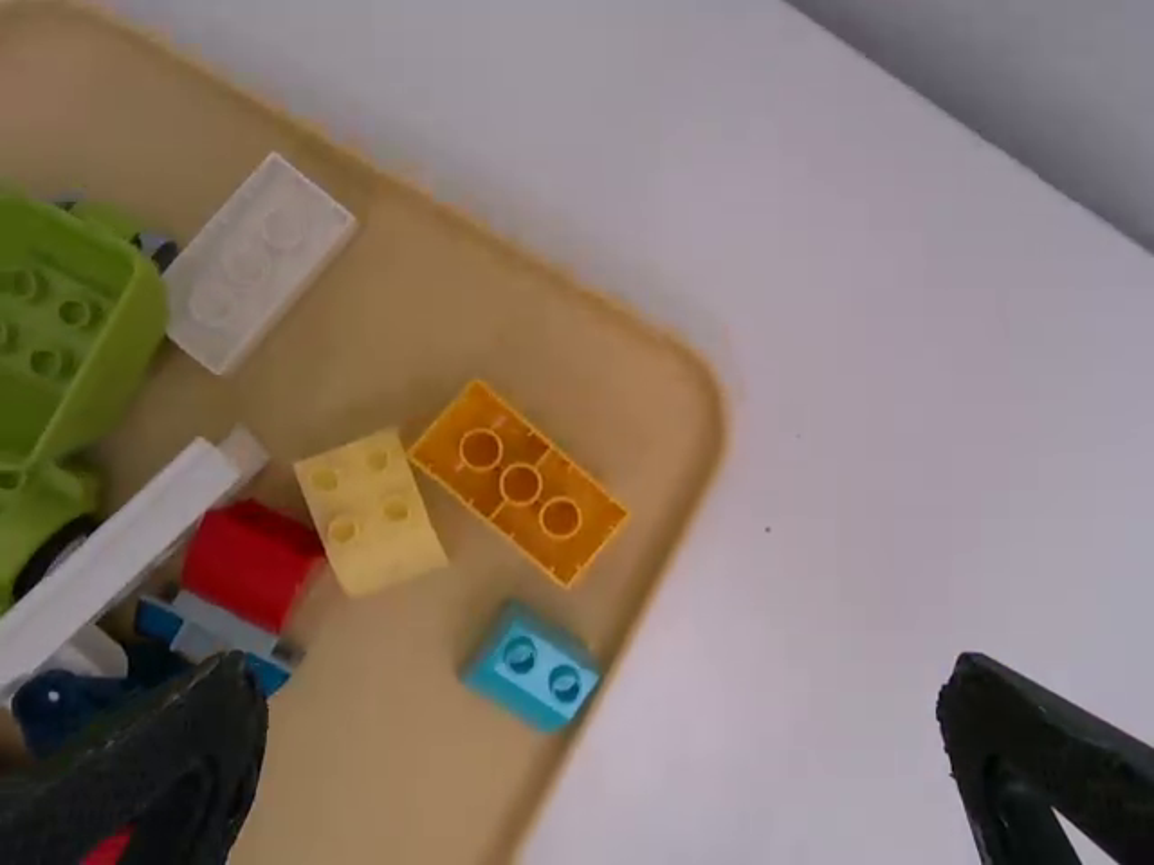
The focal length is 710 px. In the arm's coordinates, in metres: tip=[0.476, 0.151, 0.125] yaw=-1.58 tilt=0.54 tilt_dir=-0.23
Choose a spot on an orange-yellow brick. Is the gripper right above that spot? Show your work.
Orange-yellow brick: at (520, 485)
Going straight down, the gripper lands at: (542, 579)
Error right in the picture ≈ -0.007 m
Error up in the picture ≈ 0.029 m
Picture right, in the arm's axes = (cos(yaw), sin(yaw)) = (cos(-1.58), sin(-1.58)) = (-0.009, -1.000)
Picture up, in the arm's axes = (-sin(yaw), cos(yaw)) = (1.000, -0.009)
Move = error right × picture right + error up × picture up = -0.007 × (-0.009, -1.000) + 0.029 × (1.000, -0.009) = (0.029, 0.007) m
Goal = tip + move = (0.476, 0.151) + (0.029, 0.007) = (0.505, 0.158) m
Distance to move = √(0.029² + 0.007²) = 0.030 m
Lined up (within 0.02 m)? 0.030 ≥ 0.02, so no
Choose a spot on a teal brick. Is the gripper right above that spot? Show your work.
Teal brick: at (534, 667)
Going straight down, the gripper lands at: (542, 579)
Error right in the picture ≈ -0.003 m
Error up in the picture ≈ -0.025 m
Picture right, in the arm's axes = (cos(yaw), sin(yaw)) = (cos(-1.58), sin(-1.58)) = (-0.009, -1.000)
Picture up, in the arm's axes = (-sin(yaw), cos(yaw)) = (1.000, -0.009)
Move = error right × picture right + error up × picture up = -0.003 × (-0.009, -1.000) + (-0.025) × (1.000, -0.009) = (-0.025, 0.003) m
Goal = tip + move = (0.476, 0.151) + (-0.025, 0.003) = (0.451, 0.154) m
Distance to move = √((-0.025)² + 0.003²) = 0.025 m
Lined up (within 0.02 m)? 0.025 ≥ 0.02, so no
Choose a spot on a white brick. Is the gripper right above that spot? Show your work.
White brick: at (258, 265)
Going straight down, the gripper lands at: (542, 579)
Error right in the picture ≈ -0.089 m
Error up in the picture ≈ 0.098 m
Picture right, in the arm's axes = (cos(yaw), sin(yaw)) = (cos(-1.58), sin(-1.58)) = (-0.009, -1.000)
Picture up, in the arm's axes = (-sin(yaw), cos(yaw)) = (1.000, -0.009)
Move = error right × picture right + error up × picture up = -0.089 × (-0.009, -1.000) + 0.098 × (1.000, -0.009) = (0.099, 0.088) m
Goal = tip + move = (0.476, 0.151) + (0.099, 0.088) = (0.575, 0.239) m
Distance to move = √(0.099² + 0.088²) = 0.132 m
Lined up (within 0.02 m)? 0.132 ≥ 0.02, so no
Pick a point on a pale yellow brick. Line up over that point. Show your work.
Pale yellow brick: at (372, 512)
Going straight down, the gripper lands at: (542, 579)
Error right in the picture ≈ -0.052 m
Error up in the picture ≈ 0.022 m
Picture right, in the arm's axes = (cos(yaw), sin(yaw)) = (cos(-1.58), sin(-1.58)) = (-0.009, -1.000)
Picture up, in the arm's axes = (-sin(yaw), cos(yaw)) = (1.000, -0.009)
Move = error right × picture right + error up × picture up = -0.052 × (-0.009, -1.000) + 0.022 × (1.000, -0.009) = (0.022, 0.052) m
Goal = tip + move = (0.476, 0.151) + (0.022, 0.052) = (0.498, 0.203) m
Distance to move = √(0.022² + 0.052²) = 0.056 m
Already lined up (within 0.02 m)? 0.056 ≥ 0.02, so no
